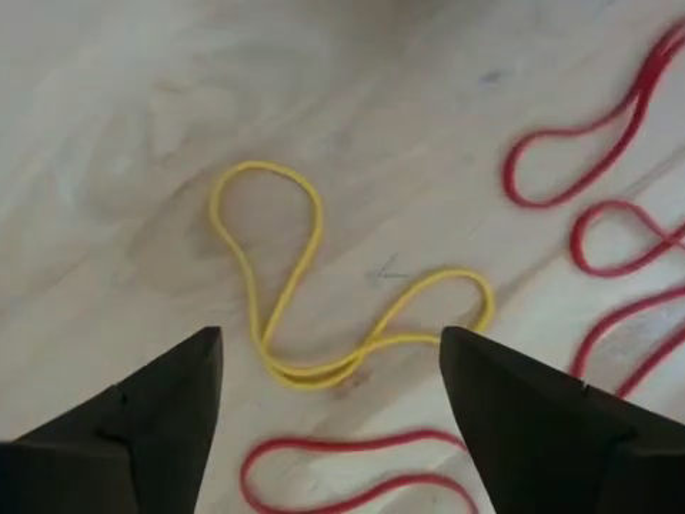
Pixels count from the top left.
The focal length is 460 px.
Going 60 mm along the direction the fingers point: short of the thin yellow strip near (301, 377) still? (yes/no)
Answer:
no
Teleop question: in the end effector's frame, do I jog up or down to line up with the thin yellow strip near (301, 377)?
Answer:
down
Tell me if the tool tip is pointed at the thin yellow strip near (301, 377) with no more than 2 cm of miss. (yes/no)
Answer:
no
